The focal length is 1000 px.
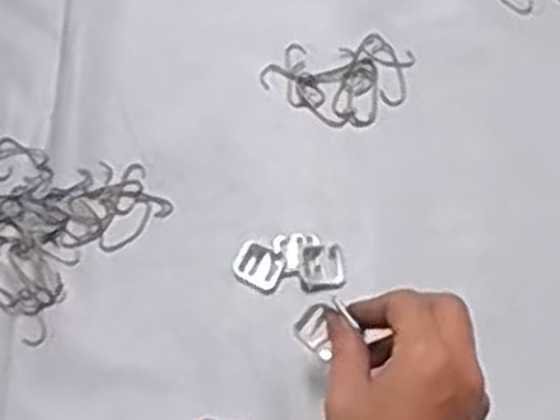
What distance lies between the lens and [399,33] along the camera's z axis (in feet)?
2.016

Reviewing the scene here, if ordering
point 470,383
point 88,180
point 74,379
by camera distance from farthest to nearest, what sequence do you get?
point 88,180
point 74,379
point 470,383

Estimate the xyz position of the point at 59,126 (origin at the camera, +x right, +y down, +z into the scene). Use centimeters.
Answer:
(-12.9, -4.8, 59.3)

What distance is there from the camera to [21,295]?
541 mm

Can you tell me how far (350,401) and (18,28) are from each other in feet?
1.094

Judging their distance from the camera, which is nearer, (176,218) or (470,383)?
(470,383)

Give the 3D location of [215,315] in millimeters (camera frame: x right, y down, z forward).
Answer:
(-34, 56, 533)

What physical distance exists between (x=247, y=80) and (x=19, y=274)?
0.571ft

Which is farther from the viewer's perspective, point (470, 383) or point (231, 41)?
point (231, 41)

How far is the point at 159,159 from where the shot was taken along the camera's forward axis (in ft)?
1.901

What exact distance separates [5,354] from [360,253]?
197 millimetres

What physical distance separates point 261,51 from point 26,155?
15.2 cm

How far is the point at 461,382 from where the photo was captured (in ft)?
1.377

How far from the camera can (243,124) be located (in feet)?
1.927

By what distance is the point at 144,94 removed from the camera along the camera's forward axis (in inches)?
23.63

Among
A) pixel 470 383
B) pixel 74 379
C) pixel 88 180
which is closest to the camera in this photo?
pixel 470 383

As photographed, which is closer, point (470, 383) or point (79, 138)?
point (470, 383)

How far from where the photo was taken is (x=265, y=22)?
0.621m

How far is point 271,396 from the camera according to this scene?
509mm

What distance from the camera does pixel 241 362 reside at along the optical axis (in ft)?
1.701

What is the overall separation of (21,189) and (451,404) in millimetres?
285

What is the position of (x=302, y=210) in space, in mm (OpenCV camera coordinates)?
(13, 1, 558)

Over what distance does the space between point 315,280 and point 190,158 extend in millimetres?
105
